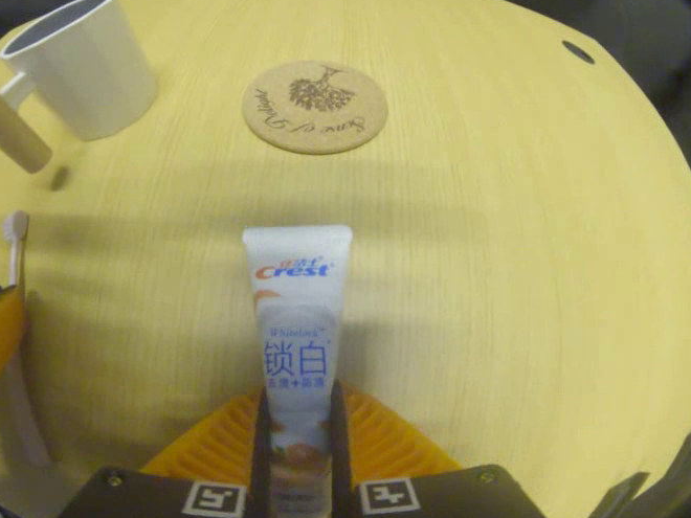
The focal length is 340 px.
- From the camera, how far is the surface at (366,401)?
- Approximately 12 cm
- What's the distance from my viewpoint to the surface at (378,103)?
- Approximately 17 cm
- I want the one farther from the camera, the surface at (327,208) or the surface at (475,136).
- The surface at (475,136)
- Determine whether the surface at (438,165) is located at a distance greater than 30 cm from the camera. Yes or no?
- No
